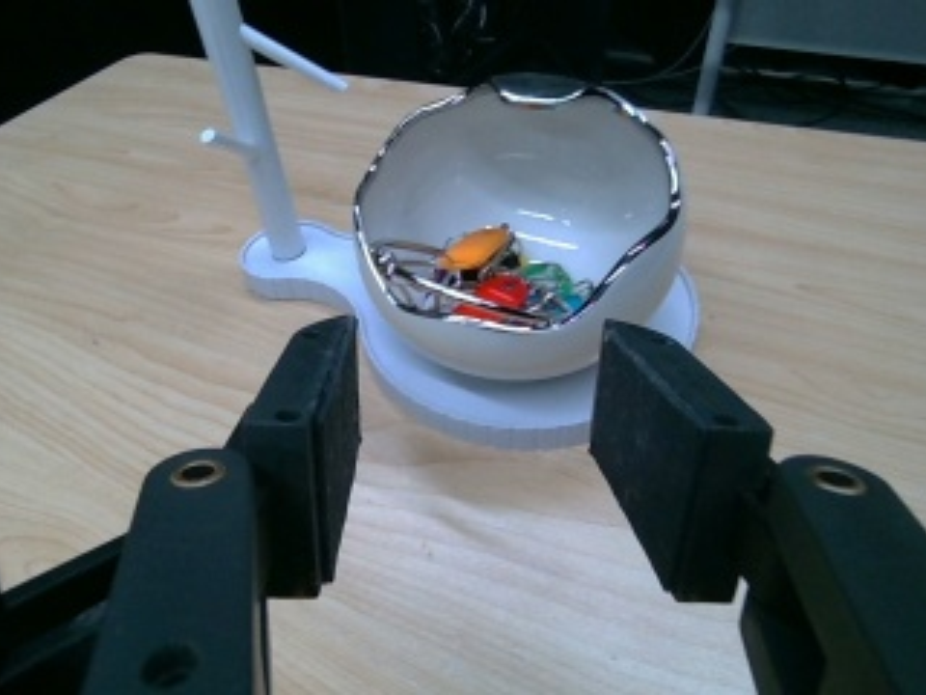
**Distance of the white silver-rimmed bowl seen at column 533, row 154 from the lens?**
The depth is 30.1 cm.

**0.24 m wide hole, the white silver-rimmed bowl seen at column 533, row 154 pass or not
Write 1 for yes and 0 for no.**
1

